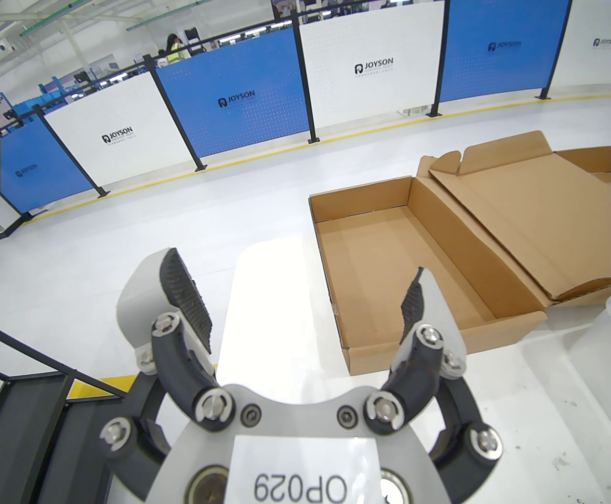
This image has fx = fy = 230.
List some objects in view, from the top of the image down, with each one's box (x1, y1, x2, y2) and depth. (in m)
- white partition panel: [301, 1, 444, 127]; 2.237 m
- blue partition panel: [157, 29, 309, 157]; 2.443 m
- white partition panel: [46, 74, 191, 186]; 2.543 m
- open cardboard box: [310, 132, 611, 375]; 0.319 m

